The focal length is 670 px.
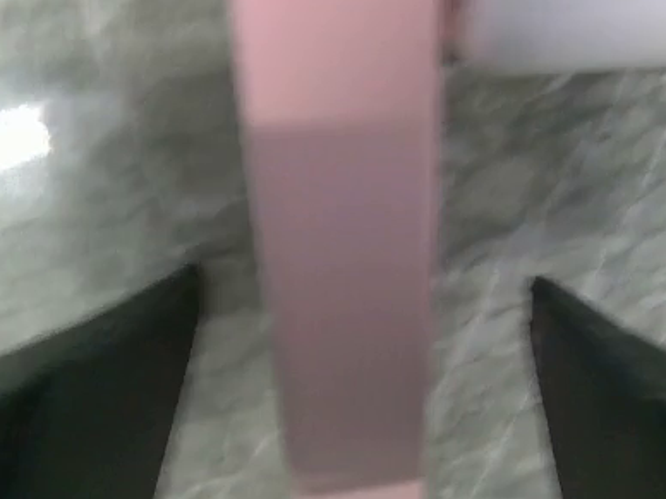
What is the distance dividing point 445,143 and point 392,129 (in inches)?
2.36

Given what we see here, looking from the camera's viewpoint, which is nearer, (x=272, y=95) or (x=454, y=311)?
(x=272, y=95)

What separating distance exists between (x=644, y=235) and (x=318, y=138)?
0.118m

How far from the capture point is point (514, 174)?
157 mm

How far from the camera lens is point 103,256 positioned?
0.150m

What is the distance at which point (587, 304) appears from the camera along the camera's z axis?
0.397 feet

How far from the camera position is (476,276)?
17.1 cm

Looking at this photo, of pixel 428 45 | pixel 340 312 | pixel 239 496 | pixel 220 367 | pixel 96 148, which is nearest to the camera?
pixel 428 45

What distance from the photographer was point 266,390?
17.7 cm

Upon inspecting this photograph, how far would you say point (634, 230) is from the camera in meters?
0.173

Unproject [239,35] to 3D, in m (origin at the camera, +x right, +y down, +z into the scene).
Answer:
(-0.012, -0.028, 0.086)

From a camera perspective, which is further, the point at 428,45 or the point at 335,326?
the point at 335,326

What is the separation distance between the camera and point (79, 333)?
0.109m

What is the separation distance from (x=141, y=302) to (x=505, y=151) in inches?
3.40

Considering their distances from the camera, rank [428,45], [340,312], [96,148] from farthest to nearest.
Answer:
1. [96,148]
2. [340,312]
3. [428,45]

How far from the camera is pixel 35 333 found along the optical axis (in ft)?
0.515

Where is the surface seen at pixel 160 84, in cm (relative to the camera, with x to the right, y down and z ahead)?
(-3.4, -3.3, 13.3)

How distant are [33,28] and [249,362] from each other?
0.090m

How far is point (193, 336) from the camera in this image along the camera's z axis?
0.149 m

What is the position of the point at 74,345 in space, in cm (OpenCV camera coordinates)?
(-3.8, 1.4, 10.4)

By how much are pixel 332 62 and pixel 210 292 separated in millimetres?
85

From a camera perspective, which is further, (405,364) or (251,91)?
(405,364)

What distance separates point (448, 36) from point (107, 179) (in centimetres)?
8.4
